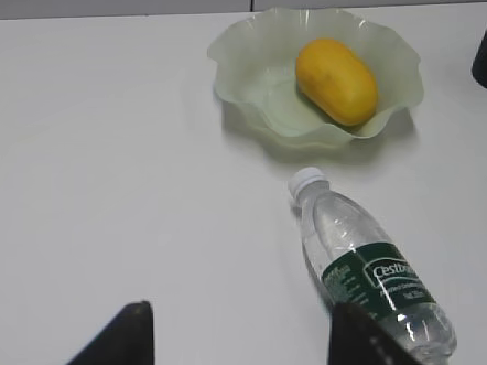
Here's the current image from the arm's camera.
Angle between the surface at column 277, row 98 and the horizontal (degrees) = 1 deg
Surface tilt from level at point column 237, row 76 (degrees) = 60 deg
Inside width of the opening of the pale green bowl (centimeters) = 19 cm
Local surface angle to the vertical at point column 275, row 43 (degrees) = 34 deg
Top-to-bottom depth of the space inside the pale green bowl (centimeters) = 5 cm
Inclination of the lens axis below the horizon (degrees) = 46 deg
